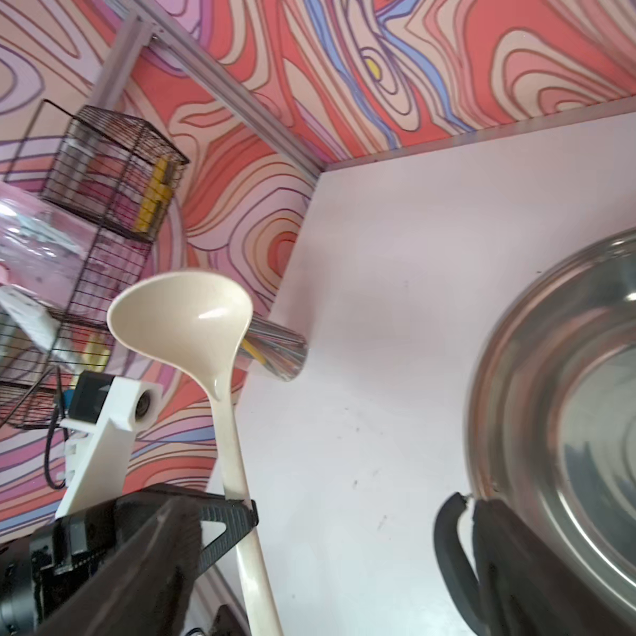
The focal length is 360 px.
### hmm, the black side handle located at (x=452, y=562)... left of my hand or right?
right

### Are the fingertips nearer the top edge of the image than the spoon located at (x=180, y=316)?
no

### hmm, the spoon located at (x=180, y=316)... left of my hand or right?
left

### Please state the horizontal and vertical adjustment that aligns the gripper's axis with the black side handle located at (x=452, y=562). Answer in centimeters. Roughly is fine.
7 centimeters right, 16 centimeters down

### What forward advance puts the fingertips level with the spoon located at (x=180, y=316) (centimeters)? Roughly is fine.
about 16 centimeters

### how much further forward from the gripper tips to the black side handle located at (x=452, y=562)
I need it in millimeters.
about 89 millimeters

